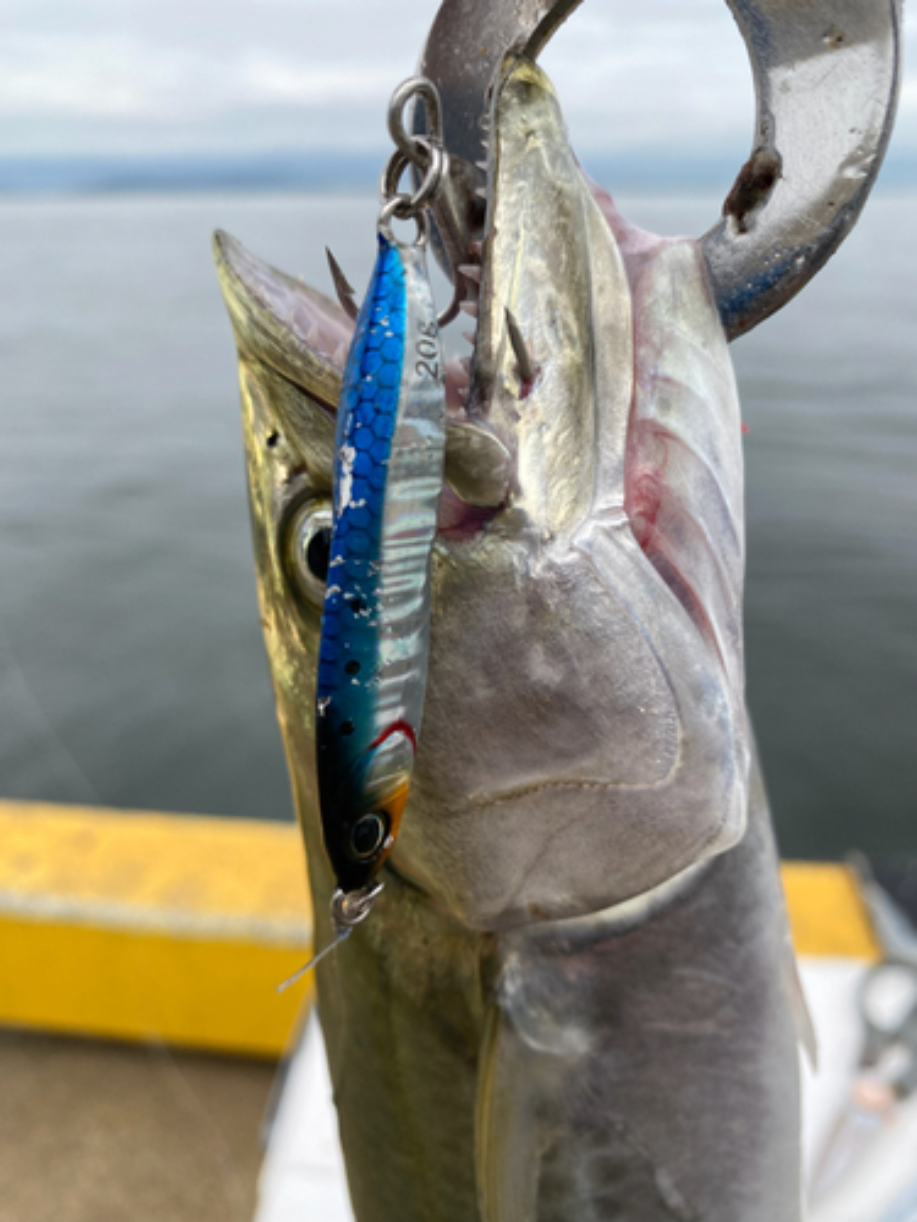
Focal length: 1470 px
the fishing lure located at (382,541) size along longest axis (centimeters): 7
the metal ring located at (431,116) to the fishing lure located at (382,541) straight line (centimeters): 4
